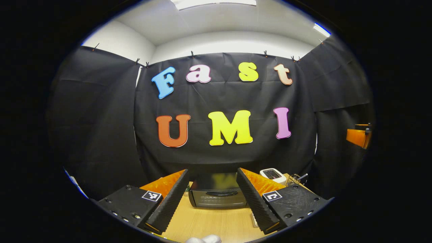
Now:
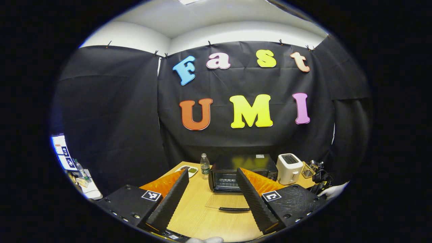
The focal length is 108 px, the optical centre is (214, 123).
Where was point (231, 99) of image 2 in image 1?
[209, 115]
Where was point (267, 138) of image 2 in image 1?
[247, 154]
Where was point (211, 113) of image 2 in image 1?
[189, 130]
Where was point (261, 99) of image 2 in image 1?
[240, 115]
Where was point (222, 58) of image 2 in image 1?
[203, 71]
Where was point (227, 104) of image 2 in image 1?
[206, 120]
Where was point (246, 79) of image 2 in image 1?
[226, 94]
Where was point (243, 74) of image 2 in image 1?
[223, 89]
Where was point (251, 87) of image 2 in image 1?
[230, 103]
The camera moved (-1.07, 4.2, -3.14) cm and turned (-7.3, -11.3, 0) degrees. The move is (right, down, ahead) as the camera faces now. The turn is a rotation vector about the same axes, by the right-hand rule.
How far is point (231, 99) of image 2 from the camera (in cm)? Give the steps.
Match in image 1: (209, 115)
Lens distortion: small
Corrected for the turn = (209, 115) rotated by (7.3, 11.3, 0) degrees = (231, 101)
Shift in y = 101 - 99 = 2 px, too small to triangulate
Depth ≈ 84.1 cm
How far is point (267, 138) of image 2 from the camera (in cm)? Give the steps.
Match in image 1: (247, 154)
Lens distortion: too large to triangulate
Depth ≈ 75.2 cm
